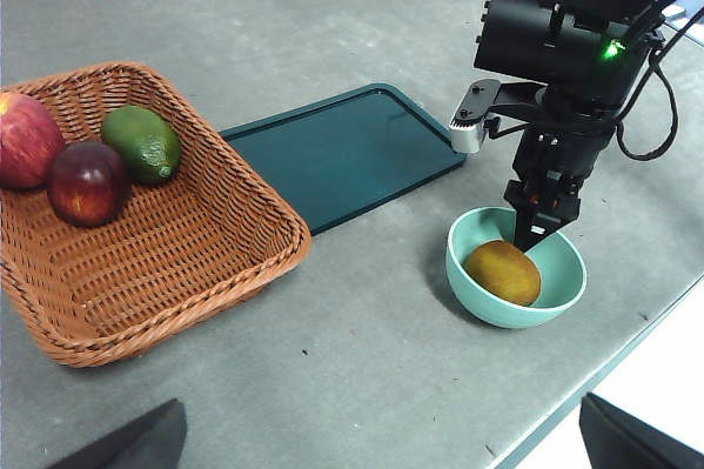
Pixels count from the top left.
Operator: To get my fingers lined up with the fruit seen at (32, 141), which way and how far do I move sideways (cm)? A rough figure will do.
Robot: Best guess: 28 cm left.
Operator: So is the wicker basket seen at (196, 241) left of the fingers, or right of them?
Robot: My answer: left.
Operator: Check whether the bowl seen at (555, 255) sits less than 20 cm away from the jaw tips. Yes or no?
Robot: No
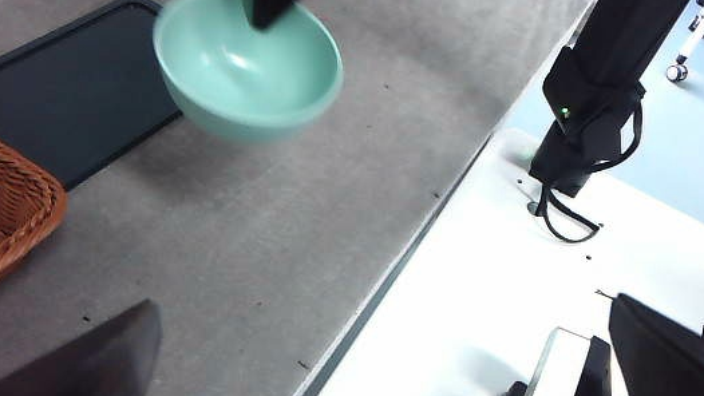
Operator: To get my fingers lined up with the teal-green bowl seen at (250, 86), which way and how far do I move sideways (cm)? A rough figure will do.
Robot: Best guess: 12 cm left.
